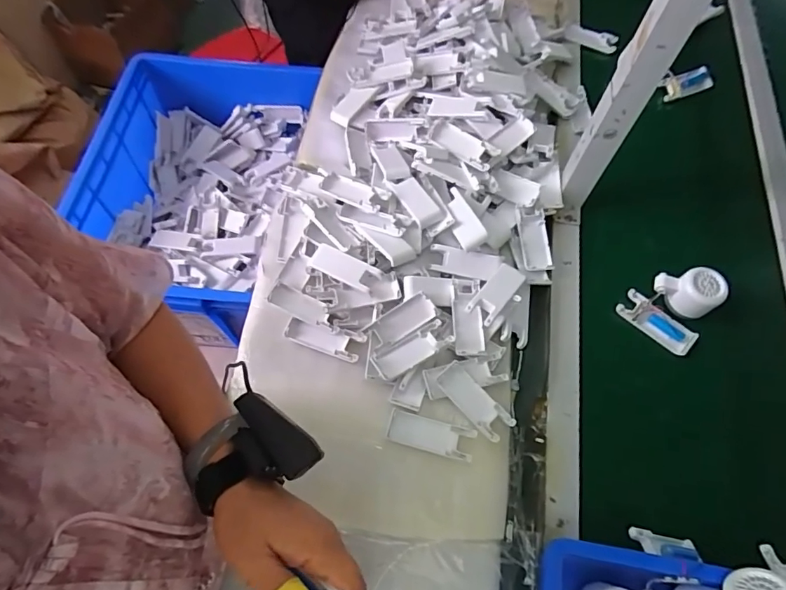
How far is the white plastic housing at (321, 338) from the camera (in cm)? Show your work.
Endpoints: (284, 330), (358, 356)
Actual size: about 10.4 cm
Size in pixels = sqrt((358 - 284)^2 + (356 - 330)^2) = 78 px
Focal length: about 470 px
Depth = focal length * actual size / size in pixels = 470 * 10.4 / 78 = 62.7 cm
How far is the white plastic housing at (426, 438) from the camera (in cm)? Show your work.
Endpoints: (386, 433), (471, 458)
Actual size: about 10.5 cm
Size in pixels = sqrt((471 - 386)^2 + (458 - 433)^2) = 89 px
Depth = focal length * actual size / size in pixels = 470 * 10.5 / 89 = 55.4 cm
